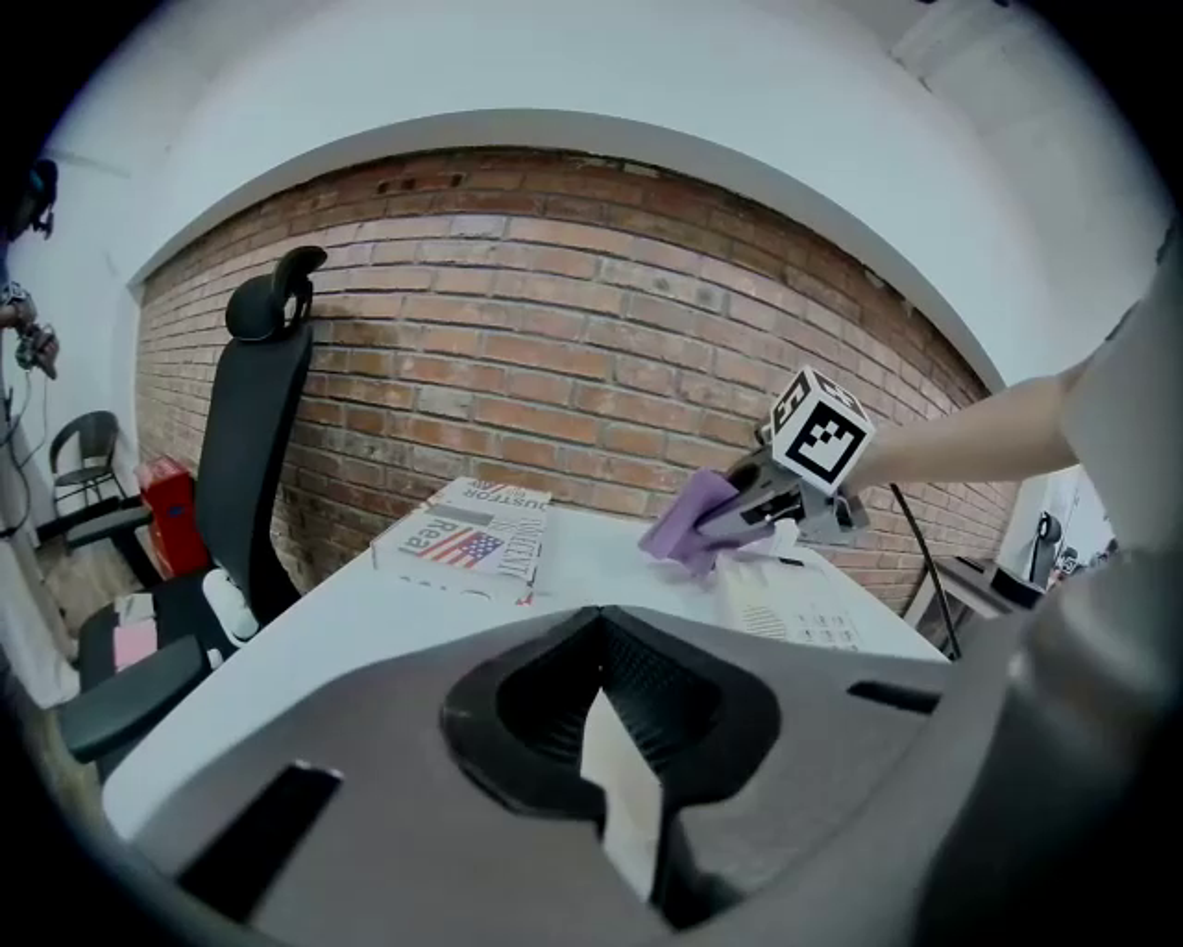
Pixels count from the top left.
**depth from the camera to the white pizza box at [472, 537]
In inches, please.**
11.7

